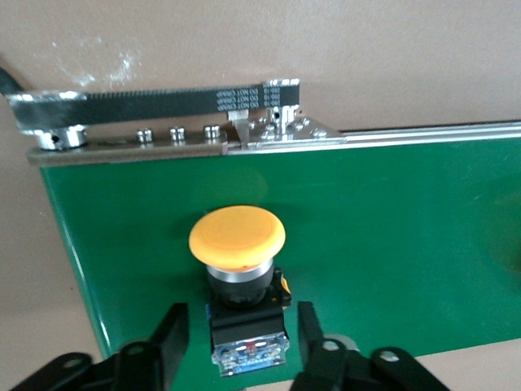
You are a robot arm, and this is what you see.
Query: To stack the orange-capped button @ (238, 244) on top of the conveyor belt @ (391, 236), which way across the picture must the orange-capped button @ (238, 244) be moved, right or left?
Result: right
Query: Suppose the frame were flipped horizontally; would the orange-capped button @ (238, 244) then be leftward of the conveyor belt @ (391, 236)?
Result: no
